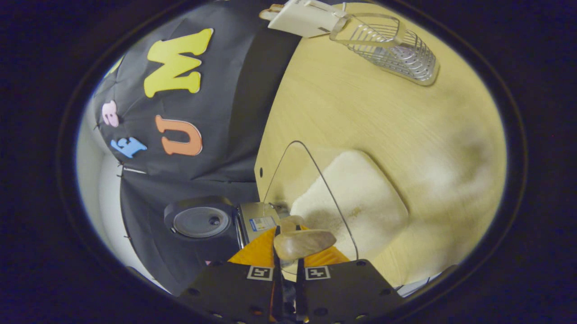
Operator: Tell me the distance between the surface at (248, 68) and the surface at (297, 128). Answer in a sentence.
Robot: The surface at (248, 68) and the surface at (297, 128) sit about 14.0 inches from each other.
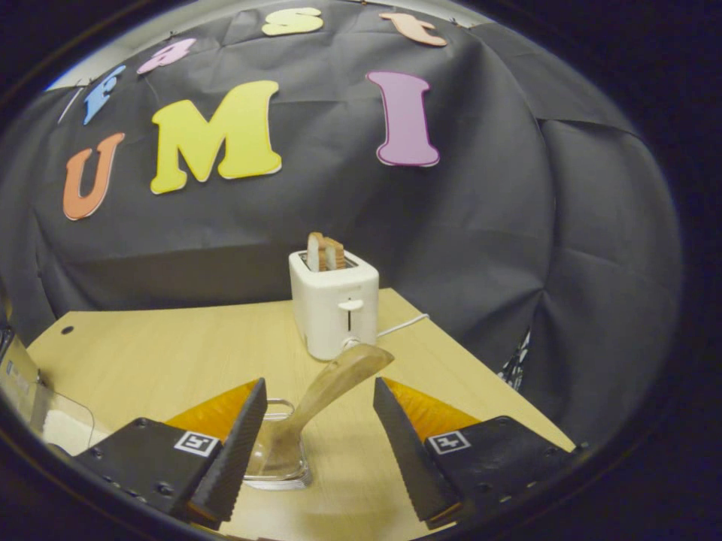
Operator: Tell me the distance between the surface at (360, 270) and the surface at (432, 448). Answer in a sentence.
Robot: The surface at (360, 270) and the surface at (432, 448) sit about 12.9 inches from each other.
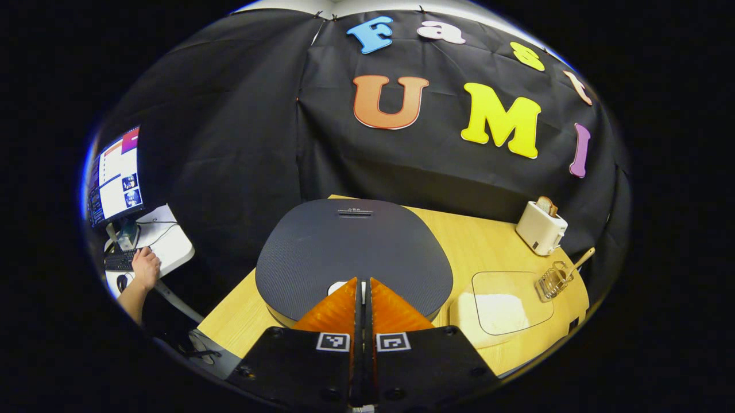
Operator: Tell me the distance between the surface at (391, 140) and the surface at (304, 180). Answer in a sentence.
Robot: The surface at (391, 140) and the surface at (304, 180) sit about 19.0 inches from each other.
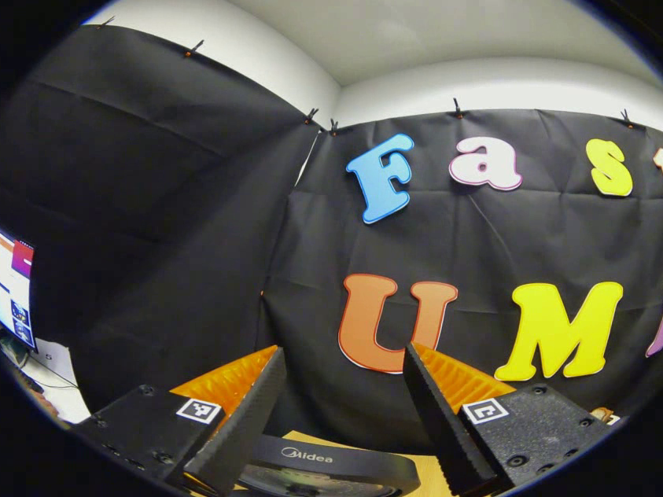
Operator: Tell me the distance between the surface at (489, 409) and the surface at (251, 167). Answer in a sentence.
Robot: The surface at (489, 409) and the surface at (251, 167) sit about 35.5 inches from each other.
